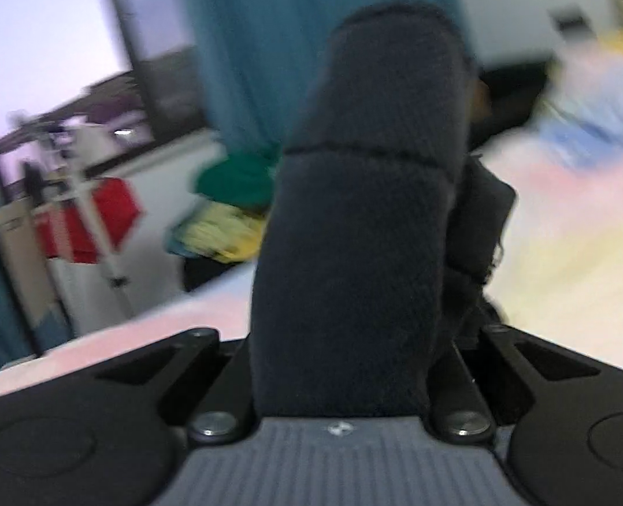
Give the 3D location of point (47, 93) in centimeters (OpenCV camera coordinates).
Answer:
(-132.1, -74.1, 172.8)

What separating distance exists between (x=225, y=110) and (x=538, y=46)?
1.321m

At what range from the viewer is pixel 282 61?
1517 millimetres

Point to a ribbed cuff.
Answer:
[364, 209]

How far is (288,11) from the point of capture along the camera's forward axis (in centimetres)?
147.2

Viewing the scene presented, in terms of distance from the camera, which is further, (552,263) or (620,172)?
(620,172)

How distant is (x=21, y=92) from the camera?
1.691 m

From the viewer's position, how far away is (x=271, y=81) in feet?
5.029

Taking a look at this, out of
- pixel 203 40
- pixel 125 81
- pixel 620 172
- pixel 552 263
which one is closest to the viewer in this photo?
pixel 552 263

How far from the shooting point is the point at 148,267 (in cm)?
182.3

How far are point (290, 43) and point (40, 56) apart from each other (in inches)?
50.90

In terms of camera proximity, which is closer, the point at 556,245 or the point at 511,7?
the point at 556,245

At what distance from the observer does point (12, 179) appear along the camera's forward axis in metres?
1.643

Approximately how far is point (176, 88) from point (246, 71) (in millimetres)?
496

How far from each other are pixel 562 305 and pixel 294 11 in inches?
61.16

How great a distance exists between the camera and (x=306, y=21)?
4.978 feet

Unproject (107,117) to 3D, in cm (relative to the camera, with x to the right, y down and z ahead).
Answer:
(-98.2, -61.5, 181.0)

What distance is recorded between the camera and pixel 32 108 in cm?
173.3
